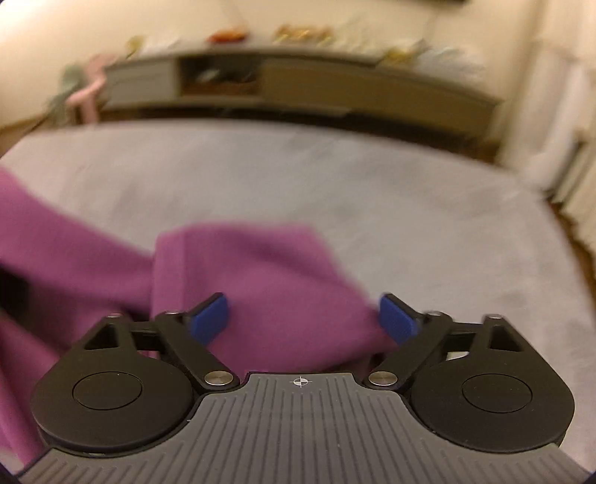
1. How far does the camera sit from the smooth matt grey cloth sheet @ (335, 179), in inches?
~13.0 inches
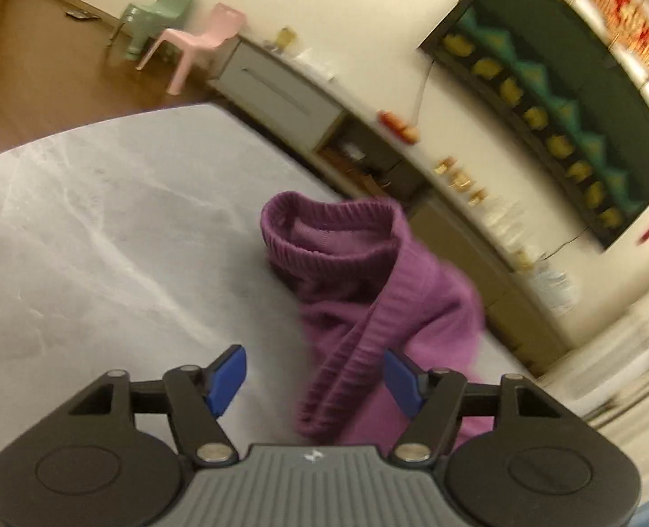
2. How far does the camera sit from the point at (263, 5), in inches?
~54.9 inches
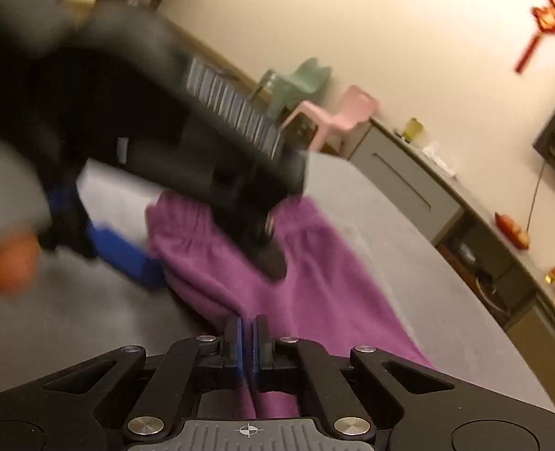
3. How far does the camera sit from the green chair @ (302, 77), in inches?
~87.1 inches
